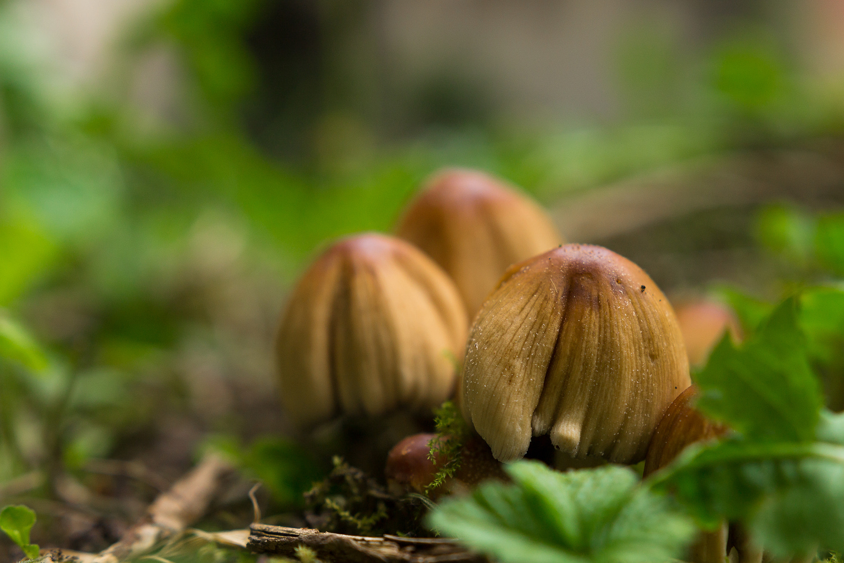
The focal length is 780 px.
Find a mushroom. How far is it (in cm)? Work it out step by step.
Pixel: (573, 357)
Edges: (462, 406), (673, 313)
Apparent size = sqrt((673 - 462)^2 + (406 - 313)^2) = 231 px
Actual size ≈ 2.7 cm
Depth = focal length * actual size / apparent size = 780 * 2.7 / 231 = 9.1 cm
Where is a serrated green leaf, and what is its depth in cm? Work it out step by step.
Pixel: (765, 382)
Edges: (758, 440), (786, 300)
Apparent size = sqrt((786 - 758)^2 + (440 - 300)^2) = 143 px
Actual size ≈ 1.4 cm
Depth = focal length * actual size / apparent size = 780 * 1.4 / 143 = 7.6 cm
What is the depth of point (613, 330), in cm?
9.2
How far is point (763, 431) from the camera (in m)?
0.076
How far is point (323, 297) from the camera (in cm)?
12.4
